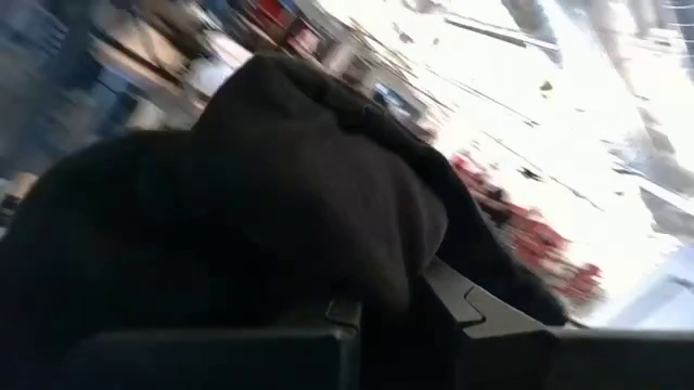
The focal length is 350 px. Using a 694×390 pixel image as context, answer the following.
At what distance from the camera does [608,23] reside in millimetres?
2504

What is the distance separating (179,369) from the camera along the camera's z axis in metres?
0.04

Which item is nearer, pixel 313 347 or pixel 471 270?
pixel 313 347

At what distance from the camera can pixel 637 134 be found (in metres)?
3.04

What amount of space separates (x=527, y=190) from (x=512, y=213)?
12.00 inches

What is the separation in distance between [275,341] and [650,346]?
1.43 inches

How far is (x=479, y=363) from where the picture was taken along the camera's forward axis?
0.169ft

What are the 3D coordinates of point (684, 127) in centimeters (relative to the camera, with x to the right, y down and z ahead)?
(268.6, -52.9, 273.8)

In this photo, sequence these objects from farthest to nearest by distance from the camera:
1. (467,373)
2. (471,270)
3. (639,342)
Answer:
(471,270) → (467,373) → (639,342)

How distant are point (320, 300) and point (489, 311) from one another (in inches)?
1.21

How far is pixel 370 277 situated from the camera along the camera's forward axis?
0.08 m

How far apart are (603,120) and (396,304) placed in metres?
3.84

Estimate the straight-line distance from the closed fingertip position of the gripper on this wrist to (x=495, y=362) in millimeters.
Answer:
63

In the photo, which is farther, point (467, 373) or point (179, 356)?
point (467, 373)

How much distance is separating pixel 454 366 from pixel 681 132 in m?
3.87

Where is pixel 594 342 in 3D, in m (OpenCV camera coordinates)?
(0.024, 0.015, 0.033)

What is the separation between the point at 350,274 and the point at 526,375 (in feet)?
0.13

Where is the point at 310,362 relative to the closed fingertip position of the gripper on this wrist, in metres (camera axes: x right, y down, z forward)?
(-0.014, -0.002, -0.075)

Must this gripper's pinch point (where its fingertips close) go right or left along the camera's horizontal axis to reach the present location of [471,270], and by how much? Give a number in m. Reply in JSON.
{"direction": "right", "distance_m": 0.028}

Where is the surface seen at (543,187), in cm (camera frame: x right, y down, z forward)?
(211.0, -6.3, 370.8)

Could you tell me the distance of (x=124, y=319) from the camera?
0.273ft

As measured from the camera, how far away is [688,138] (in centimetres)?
278.6

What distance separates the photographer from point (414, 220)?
88 millimetres

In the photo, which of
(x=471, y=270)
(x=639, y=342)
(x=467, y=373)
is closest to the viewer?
(x=639, y=342)

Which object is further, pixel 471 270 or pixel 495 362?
pixel 471 270

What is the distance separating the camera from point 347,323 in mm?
58
